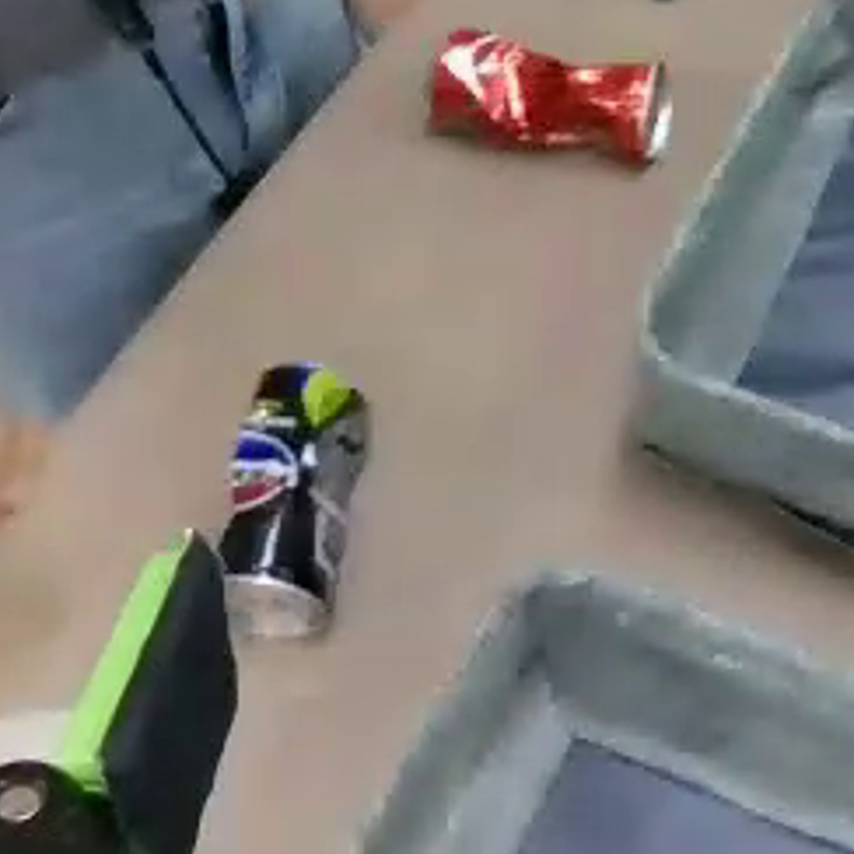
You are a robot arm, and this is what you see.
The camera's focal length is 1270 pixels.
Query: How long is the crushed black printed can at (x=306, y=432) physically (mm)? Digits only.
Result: 117
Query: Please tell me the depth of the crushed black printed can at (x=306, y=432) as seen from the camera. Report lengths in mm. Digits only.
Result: 532
